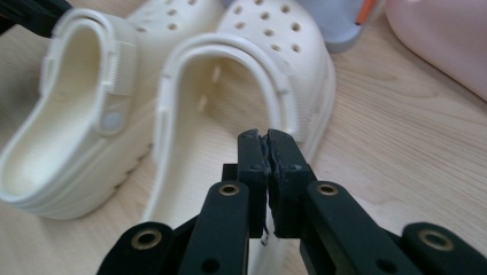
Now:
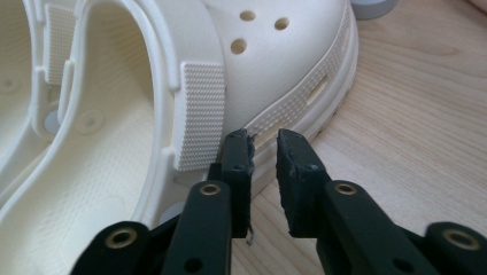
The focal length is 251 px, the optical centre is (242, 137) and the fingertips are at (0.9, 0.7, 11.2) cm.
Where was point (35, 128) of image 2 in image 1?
[96, 125]
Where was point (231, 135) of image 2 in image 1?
[243, 135]
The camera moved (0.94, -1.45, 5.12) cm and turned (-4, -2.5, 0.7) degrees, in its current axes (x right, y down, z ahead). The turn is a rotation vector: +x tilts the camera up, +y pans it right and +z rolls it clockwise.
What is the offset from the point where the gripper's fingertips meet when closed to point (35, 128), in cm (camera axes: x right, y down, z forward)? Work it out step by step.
Match in image 1: (96, 125)
Lens distortion: small
Corrected for the turn = (96, 125) rotated by (4, 2.5, -0.7) degrees = (109, 110)
Parallax in x = 109 - 35 = 74 px
Pixels from centre = 109 - 242 = -133 px
Depth = (focal length · move right - pixels from centre · move ahead) / parallax = (251 · 0.94 - (-133) · 5.12) / 74 = (235.94 - (-680.96)) / 74 = 916.9 / 74 = 12.4 cm
Right of the camera ≈ -10.4 cm
Down from the camera ≈ -0.4 cm
From the fingertips = (right, down, depth) - fingertips = (-10.4, -0.4, 12.4) - (0.9, 0.7, 11.2) = (-11.3, -1.1, 1.2) cm
Would closing now pinch that exact spot? no
